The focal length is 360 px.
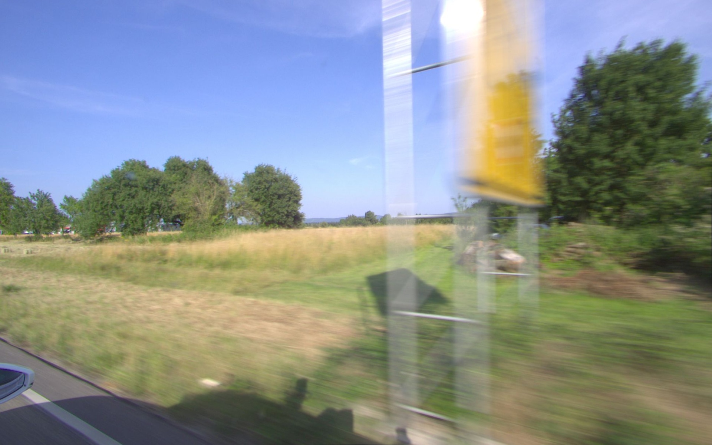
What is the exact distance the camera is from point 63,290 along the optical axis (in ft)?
32.2

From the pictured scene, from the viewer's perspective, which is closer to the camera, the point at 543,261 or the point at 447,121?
the point at 447,121

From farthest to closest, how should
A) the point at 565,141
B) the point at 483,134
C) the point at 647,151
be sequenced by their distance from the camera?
the point at 565,141, the point at 647,151, the point at 483,134

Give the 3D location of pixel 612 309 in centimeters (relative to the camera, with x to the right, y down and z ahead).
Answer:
(508, 154, 724)

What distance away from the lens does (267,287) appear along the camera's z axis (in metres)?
9.89

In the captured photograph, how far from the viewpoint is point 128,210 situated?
134 ft

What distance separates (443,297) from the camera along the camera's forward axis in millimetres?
8548

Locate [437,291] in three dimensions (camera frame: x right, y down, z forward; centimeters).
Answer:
(213, 156, 953)

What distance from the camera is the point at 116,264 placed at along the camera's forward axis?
14647 mm

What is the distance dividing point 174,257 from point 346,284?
30.5 feet

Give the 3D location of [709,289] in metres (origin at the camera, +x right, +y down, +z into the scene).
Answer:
(8.90, 1.46, 9.19)

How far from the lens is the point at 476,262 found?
12.6 meters

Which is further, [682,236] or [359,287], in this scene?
[682,236]

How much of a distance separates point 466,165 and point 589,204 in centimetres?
1918

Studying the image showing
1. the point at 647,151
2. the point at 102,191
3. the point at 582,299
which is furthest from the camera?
the point at 102,191

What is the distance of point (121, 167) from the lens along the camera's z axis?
4453 cm

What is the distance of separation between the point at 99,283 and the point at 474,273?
12169 millimetres

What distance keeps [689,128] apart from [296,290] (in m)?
16.9

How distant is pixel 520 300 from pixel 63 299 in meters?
10.2

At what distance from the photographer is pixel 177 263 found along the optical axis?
15.2 m

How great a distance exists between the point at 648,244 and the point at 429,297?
950 cm

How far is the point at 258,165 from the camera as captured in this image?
4774cm

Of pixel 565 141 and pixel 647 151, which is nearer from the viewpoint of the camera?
pixel 647 151
